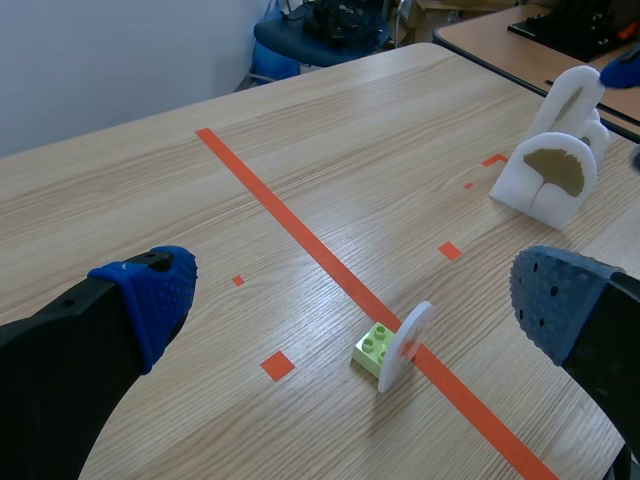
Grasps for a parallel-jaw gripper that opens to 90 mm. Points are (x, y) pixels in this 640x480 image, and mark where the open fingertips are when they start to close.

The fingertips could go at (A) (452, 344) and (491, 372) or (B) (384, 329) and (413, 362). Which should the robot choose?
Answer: B

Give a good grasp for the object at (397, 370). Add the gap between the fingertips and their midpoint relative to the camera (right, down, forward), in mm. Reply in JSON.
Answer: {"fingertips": [[384, 329], [421, 356]], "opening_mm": 32, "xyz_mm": [58, 69, 287]}

